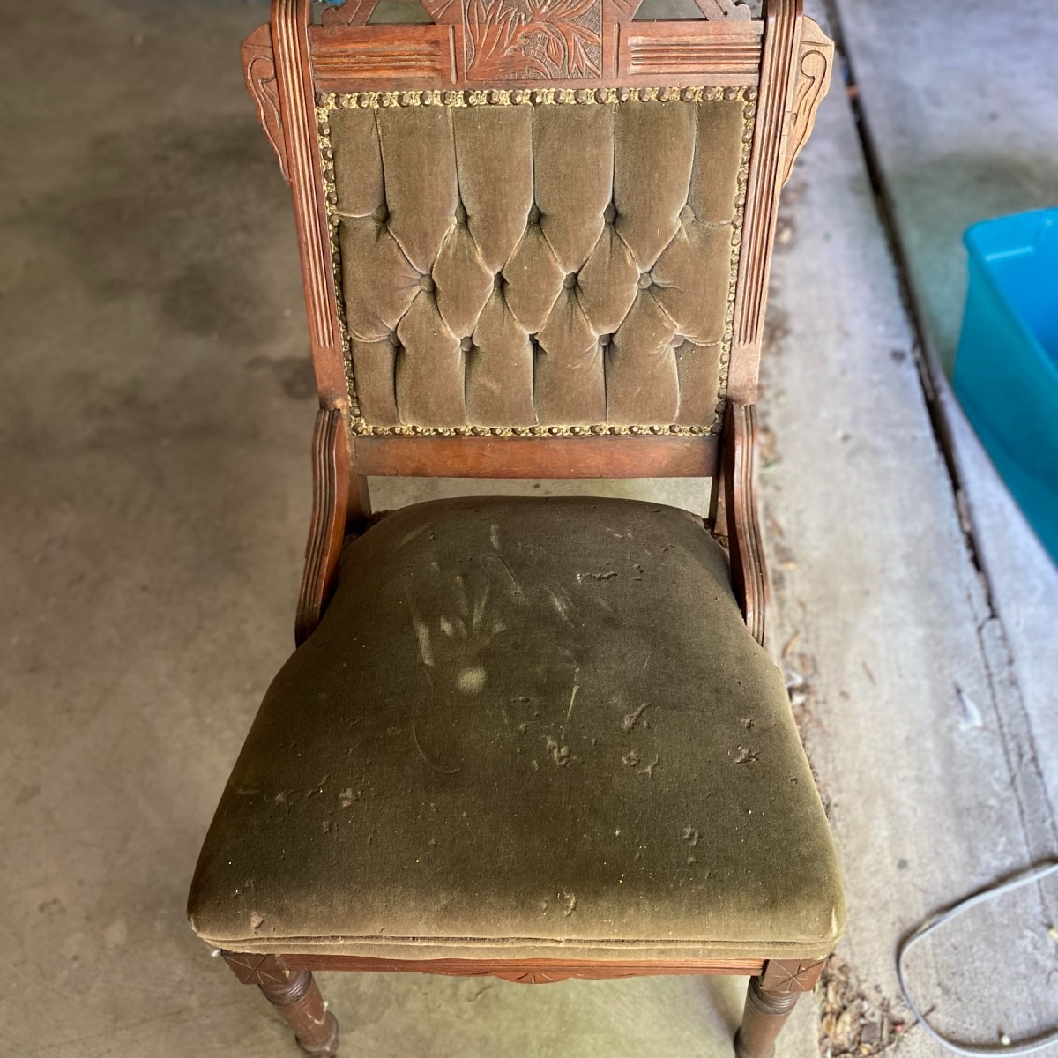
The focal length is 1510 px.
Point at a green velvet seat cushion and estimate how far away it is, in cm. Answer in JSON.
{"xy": [523, 756], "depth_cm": 114.3}
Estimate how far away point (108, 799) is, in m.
1.593
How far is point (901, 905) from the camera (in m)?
1.501
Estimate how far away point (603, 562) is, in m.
1.280
